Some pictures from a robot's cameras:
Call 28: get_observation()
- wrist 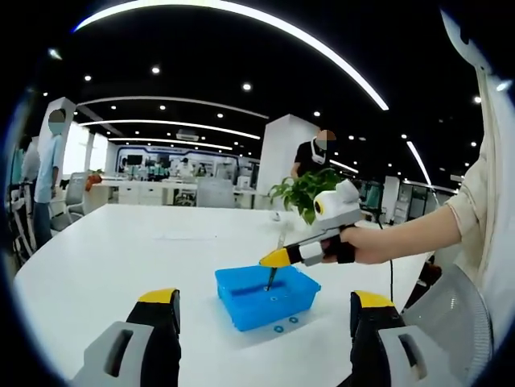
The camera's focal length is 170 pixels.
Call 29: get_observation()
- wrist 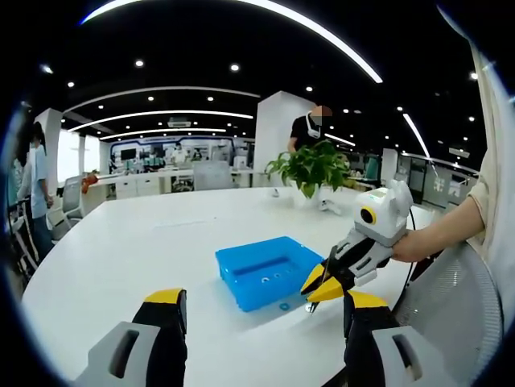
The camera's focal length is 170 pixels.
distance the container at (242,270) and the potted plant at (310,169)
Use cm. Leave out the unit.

52.3

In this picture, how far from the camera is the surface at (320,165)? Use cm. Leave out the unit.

70.4

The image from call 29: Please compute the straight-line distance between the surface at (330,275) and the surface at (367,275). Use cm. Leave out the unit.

5.1

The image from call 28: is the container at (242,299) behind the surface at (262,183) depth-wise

No.

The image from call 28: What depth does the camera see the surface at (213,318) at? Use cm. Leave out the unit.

22.8

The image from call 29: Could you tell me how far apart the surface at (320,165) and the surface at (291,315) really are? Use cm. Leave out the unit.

63.1

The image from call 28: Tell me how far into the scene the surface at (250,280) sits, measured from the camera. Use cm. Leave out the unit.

32.5

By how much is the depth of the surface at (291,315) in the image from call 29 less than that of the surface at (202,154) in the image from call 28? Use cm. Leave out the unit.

471.6

